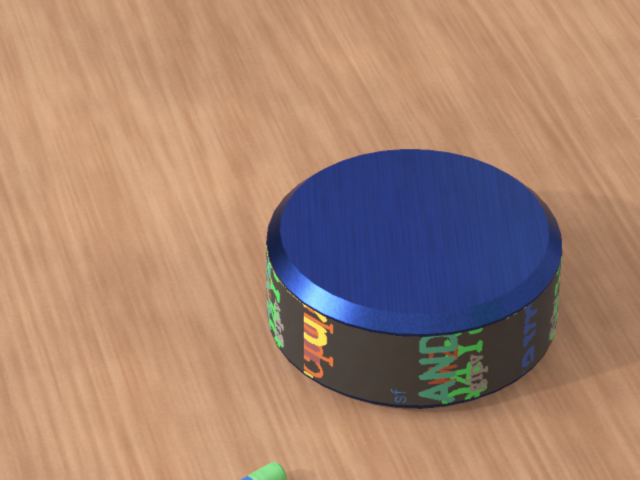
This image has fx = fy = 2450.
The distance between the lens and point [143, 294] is 0.732 metres.
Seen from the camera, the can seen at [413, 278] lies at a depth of 0.682 metres.
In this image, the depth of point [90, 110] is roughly 0.807 metres.
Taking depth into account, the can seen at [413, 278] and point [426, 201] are 0.036 metres apart.
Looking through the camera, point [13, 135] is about 0.796 metres away.
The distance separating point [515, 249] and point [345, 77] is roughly 0.150 metres.
